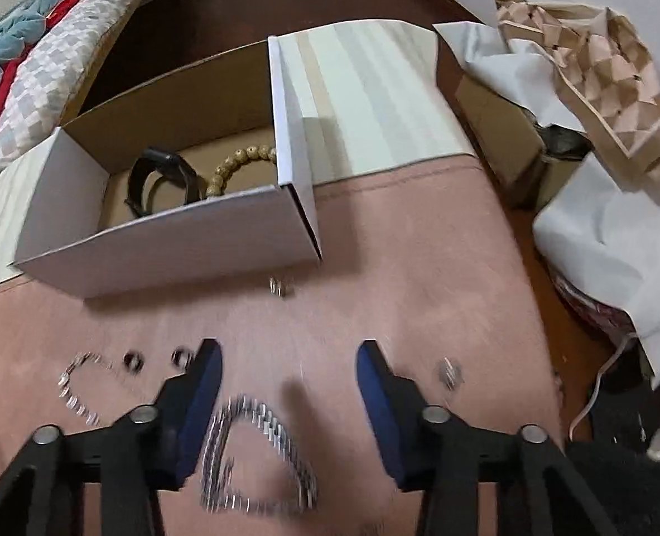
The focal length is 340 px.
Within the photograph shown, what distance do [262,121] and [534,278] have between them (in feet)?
1.929

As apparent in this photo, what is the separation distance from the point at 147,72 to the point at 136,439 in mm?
1556

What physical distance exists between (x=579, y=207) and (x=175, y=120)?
0.604 meters

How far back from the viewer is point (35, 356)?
0.191 metres

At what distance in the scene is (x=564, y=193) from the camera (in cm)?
49.0

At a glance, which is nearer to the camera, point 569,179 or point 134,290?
point 134,290

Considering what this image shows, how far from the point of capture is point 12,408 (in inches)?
6.89

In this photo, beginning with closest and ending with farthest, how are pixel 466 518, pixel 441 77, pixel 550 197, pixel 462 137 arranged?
pixel 466 518
pixel 462 137
pixel 550 197
pixel 441 77

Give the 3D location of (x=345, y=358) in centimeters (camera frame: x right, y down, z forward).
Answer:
(0.8, 4.4, 16.5)

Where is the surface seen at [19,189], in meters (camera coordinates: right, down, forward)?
(-0.378, -0.097, 0.285)

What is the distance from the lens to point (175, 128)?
0.715ft

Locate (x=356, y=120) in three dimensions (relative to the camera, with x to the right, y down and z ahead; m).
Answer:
(0.020, -0.102, 0.223)

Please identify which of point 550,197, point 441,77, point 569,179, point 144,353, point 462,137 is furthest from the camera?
point 441,77

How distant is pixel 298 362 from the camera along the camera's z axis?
167 mm

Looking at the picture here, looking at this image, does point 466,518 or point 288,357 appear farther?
point 288,357

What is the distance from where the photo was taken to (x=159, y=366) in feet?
0.578

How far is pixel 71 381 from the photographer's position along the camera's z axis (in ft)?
0.587

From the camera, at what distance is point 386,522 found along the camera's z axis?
12.9 centimetres

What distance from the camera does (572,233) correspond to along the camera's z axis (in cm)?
47.5

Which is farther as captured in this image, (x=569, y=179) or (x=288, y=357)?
(x=569, y=179)

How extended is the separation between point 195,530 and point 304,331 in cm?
13.0

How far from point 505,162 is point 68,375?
70.4 centimetres

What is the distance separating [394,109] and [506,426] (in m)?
0.209
